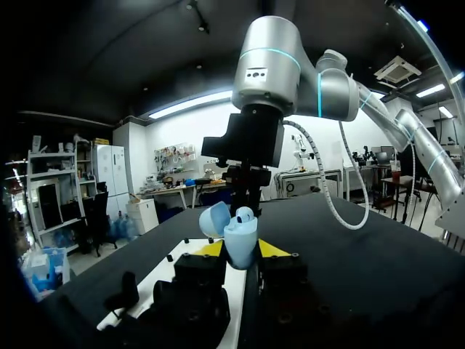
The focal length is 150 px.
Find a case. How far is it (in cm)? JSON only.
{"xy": [241, 243], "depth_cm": 10.5}
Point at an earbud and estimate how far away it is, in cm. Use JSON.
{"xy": [245, 213], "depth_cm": 12.0}
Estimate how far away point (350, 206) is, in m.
0.401
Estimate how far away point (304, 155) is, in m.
2.442
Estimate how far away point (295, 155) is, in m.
2.641
